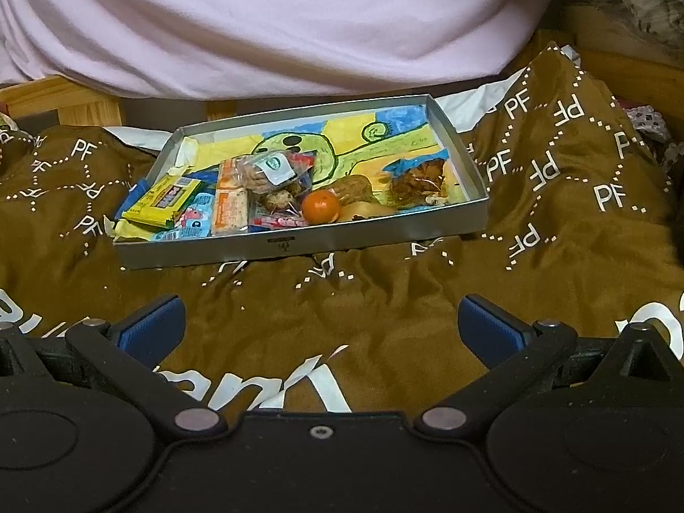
**Suppose the robot spins its wrist half a turn around the camera's viewing axis. Would the shallow grey box lid then appear right or left of the yellow packet at (158,202)?
(A) right
(B) left**
B

**To shift a zoomed-in viewing window from the yellow packet at (158,202) over to the shallow grey box lid, would the window move left or right?
(A) left
(B) right**
B

**If this photo were printed on thin paper and viewed from the printed side, on which side would the orange wafer pack be: right or left?
(A) left
(B) right**
A

**In a horizontally flipped print of this photo, which half, right or left, should you tell a friend to check for the orange wafer pack?
(A) left
(B) right**
B

